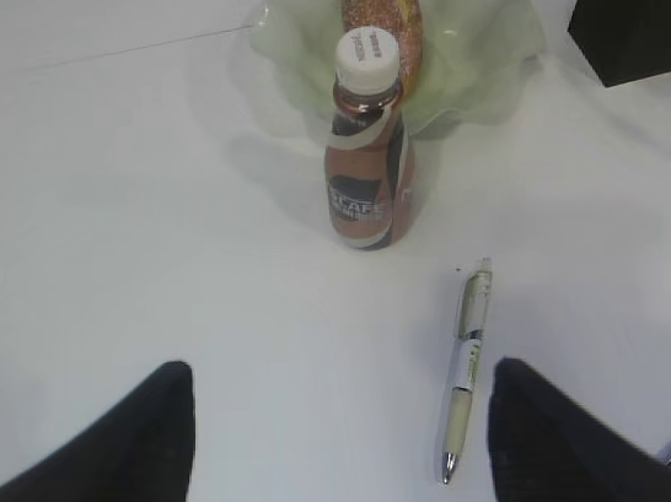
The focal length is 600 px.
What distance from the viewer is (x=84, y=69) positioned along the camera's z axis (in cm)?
52.9

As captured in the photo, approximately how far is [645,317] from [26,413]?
0.40 m

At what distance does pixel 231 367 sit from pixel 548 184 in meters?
0.26

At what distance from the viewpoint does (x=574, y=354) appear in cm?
38.3

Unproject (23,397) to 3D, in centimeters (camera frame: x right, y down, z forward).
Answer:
(-19.9, 9.3, 38.9)

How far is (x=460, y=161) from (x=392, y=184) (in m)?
0.12

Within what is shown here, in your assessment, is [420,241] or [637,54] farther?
[637,54]

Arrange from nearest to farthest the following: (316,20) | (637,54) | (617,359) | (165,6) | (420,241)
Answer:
(617,359), (420,241), (637,54), (316,20), (165,6)

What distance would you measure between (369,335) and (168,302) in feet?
0.46

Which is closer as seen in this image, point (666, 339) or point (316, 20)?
point (666, 339)

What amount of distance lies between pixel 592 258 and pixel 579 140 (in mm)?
102

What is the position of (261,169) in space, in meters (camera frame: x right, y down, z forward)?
(-0.057, -0.063, 0.465)

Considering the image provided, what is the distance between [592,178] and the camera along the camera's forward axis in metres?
0.44

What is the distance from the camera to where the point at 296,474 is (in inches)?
14.03

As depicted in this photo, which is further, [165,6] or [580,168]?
[165,6]

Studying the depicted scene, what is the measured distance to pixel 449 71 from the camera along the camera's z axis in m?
0.50

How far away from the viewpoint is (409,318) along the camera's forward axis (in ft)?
1.31

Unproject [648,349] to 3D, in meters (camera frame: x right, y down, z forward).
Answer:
(0.194, 0.061, 0.381)

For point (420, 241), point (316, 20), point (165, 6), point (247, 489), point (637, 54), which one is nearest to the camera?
point (247, 489)

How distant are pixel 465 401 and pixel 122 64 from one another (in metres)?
0.40

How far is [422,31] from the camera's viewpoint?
18.45 inches

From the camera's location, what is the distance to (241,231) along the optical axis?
43.9 cm

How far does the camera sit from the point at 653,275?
1.330ft
